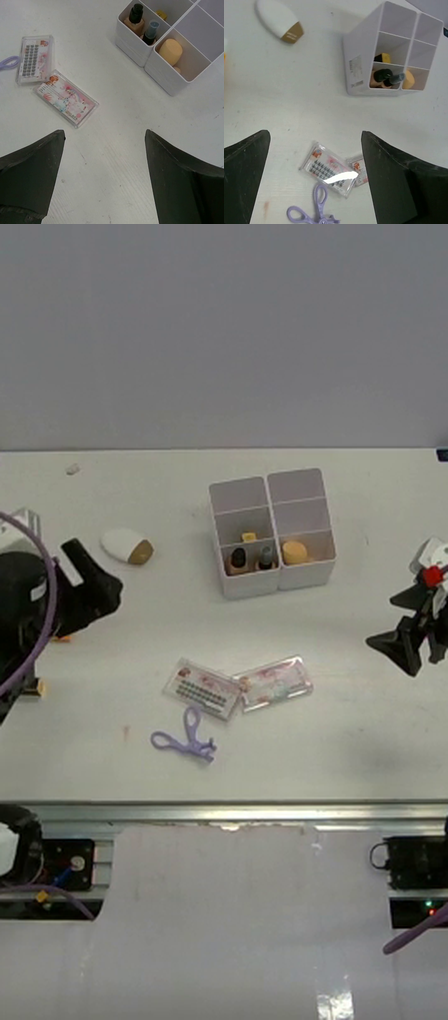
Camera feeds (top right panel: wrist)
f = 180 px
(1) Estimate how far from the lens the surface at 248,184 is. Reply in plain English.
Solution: 10.4 centimeters or so.
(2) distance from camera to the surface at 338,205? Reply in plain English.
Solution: I'd say 38.2 centimeters.
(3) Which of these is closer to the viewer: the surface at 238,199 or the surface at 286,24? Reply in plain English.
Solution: I'd say the surface at 238,199.
